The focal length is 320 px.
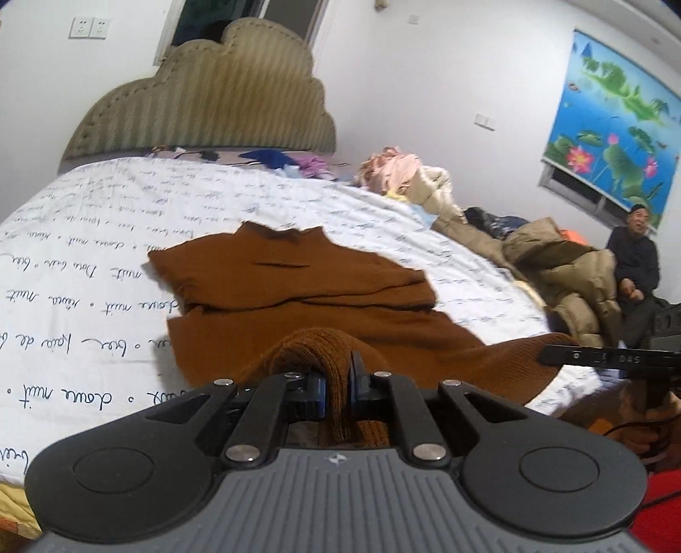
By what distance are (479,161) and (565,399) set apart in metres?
2.240

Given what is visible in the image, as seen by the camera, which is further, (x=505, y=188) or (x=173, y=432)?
(x=505, y=188)

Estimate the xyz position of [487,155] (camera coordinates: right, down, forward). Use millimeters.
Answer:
(1154, -978, 2124)

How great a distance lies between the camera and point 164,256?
0.369 m

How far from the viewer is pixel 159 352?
260 mm

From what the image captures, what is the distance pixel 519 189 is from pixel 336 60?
5.631 feet

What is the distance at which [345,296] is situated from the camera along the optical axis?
0.459m

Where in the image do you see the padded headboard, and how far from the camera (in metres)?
(199, 93), 1.210 metres

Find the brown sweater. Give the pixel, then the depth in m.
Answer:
(297,293), 0.427 m

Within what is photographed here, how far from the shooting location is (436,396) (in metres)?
0.090

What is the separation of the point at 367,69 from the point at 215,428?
2.911 m

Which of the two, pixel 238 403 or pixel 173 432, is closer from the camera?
pixel 173 432

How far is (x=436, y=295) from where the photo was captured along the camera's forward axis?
1.744 ft

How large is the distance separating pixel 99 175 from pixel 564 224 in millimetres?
2753

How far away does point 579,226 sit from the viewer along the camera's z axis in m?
1.945

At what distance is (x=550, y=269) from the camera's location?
77.4cm

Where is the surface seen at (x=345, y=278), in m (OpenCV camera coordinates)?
(0.013, -0.006, 0.503)

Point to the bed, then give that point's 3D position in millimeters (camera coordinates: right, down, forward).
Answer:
[85, 238], at (-365, -65, 352)

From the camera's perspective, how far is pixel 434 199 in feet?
3.982

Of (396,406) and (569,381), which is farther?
(569,381)
